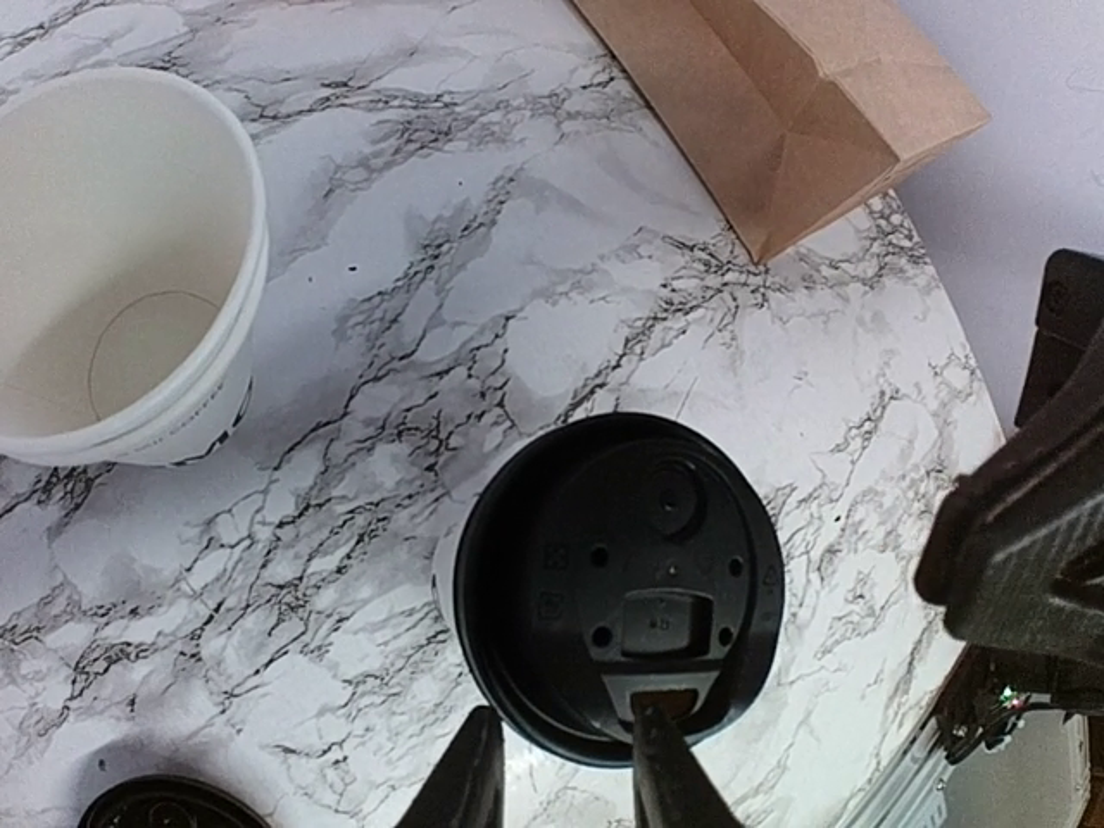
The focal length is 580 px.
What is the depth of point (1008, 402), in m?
0.461
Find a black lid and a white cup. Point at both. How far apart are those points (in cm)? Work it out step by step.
Black lid: at (618, 559), depth ≈ 12.1 cm
White cup: at (135, 233), depth ≈ 13.4 cm
Difference across the image ≈ 16.2 cm
Depth difference = 13.4 − 12.1 = 1.3 cm
Total distance = √(difference across the image² + depth difference²) = √(16.2² + 1.3²) = 16.3 cm
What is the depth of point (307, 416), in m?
0.214
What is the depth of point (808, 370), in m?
0.334
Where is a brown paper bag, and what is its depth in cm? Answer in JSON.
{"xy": [802, 104], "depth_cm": 25.8}
